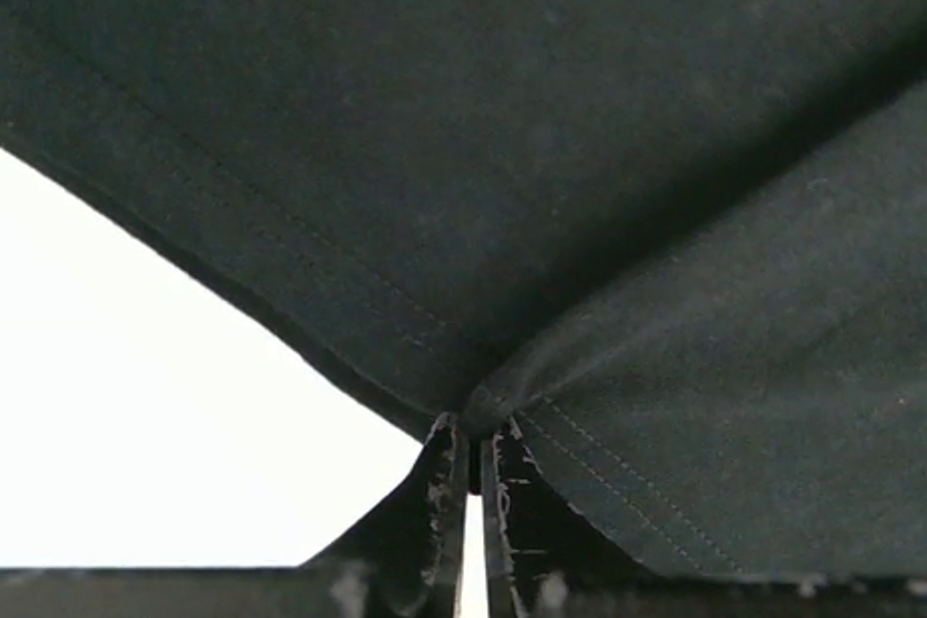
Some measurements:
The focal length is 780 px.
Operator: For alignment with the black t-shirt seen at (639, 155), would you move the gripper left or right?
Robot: I'd say right.
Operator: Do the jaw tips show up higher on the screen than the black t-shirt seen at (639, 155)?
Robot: No.
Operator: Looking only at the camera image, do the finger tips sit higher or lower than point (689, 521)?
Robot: The finger tips are higher in the camera image.
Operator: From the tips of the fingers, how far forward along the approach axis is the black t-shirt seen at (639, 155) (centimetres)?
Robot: 1.9 cm or so.
